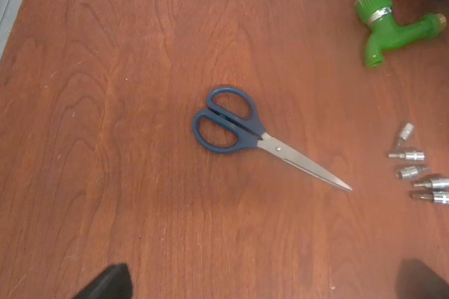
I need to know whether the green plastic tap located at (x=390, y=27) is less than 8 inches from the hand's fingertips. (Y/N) N
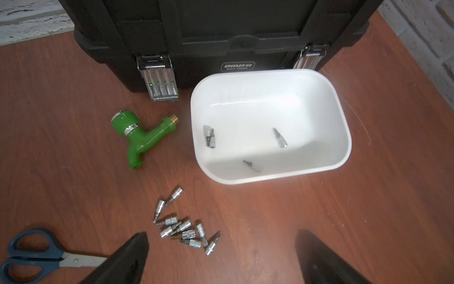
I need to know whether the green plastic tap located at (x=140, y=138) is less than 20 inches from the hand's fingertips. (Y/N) Y
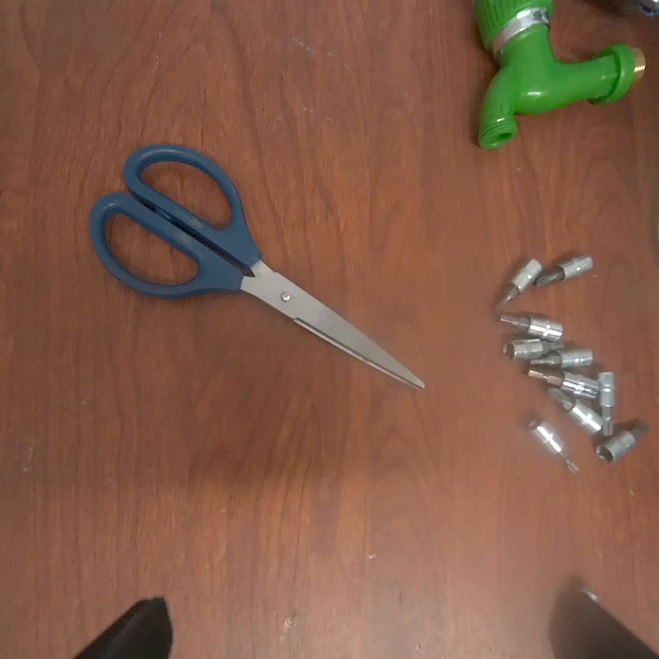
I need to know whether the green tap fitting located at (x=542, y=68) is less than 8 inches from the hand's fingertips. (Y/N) N
